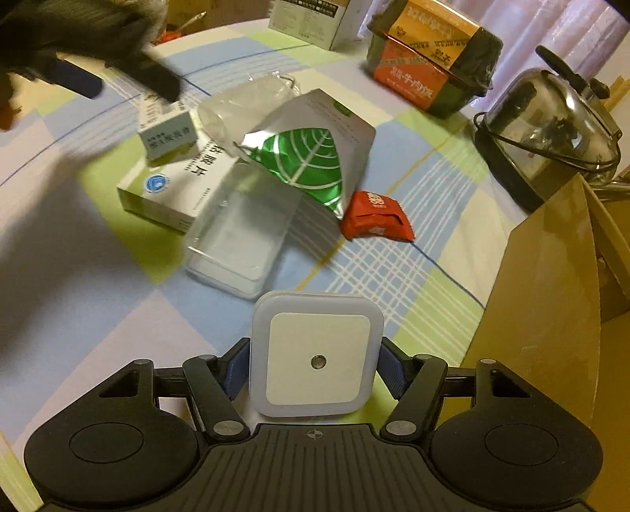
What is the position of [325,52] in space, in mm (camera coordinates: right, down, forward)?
(18, -377, 401)

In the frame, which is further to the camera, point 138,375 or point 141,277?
point 141,277

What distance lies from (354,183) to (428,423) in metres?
0.177

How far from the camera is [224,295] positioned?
7.37 inches

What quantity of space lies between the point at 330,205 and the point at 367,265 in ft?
0.226

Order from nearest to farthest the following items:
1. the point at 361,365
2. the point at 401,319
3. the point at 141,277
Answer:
1. the point at 361,365
2. the point at 141,277
3. the point at 401,319

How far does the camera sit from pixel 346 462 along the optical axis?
0.048 meters

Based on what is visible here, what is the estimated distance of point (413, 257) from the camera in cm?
24.9

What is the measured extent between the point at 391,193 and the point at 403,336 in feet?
0.470

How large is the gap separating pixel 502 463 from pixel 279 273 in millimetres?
181

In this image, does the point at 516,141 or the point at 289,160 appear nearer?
the point at 289,160

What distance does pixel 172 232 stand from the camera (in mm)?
193

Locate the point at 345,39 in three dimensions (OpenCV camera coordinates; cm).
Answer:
(5.6, -43.5, 42.1)

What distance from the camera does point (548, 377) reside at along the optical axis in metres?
0.108

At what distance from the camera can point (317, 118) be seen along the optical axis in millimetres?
198

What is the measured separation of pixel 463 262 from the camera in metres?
0.267

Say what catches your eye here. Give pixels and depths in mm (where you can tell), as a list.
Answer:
- white square night light (317, 354): 120 mm
- clear plastic case (240, 236)
- cardboard container (551, 275): 166 mm
- white carton (310, 19): 365 mm
- red packet (375, 217): 237 mm
- glass lid (551, 130)

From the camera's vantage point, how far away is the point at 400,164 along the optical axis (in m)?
0.305
